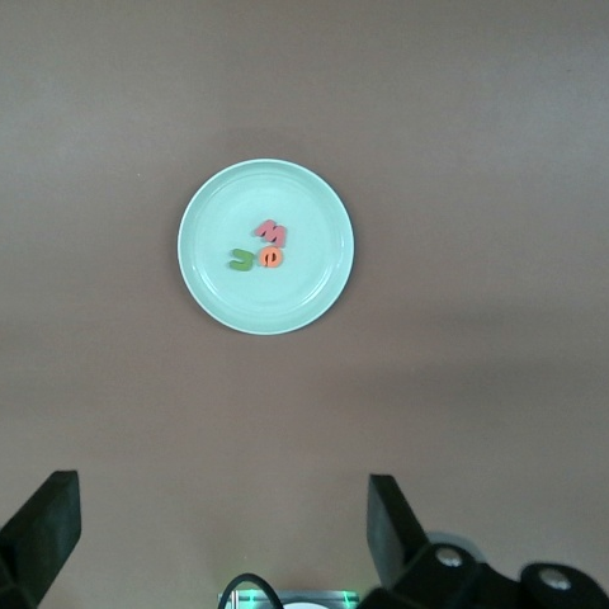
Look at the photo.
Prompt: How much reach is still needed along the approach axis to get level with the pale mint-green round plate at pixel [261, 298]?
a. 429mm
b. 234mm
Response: a

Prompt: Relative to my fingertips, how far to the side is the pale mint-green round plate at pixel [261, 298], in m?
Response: right by 0.016m

